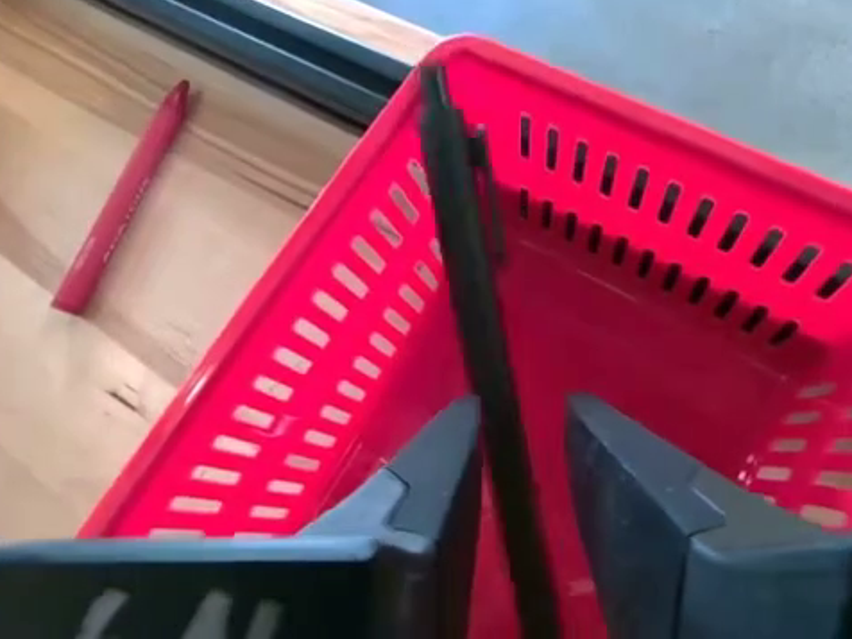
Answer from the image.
The horizontal offset in the image from the tool tip to the red bin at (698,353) is 0.05 m right.
Moving straight along its axis, the tool tip reaches the level of the red crayon after 0.10 m.
The end effector reaches the thin dark pen with its fingertips after moving 0.01 m left, 0.03 m up and 0.01 m forward.
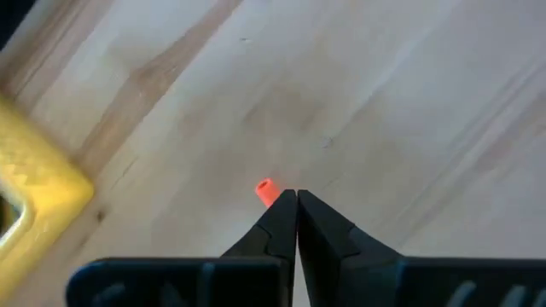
The horizontal offset in the image from the tool tip to the yellow bin at (35,200) is 0.14 m left.
Moving straight along its axis, the tool tip reaches the level of the small orange crayon stub at (265,191) after 0.04 m.
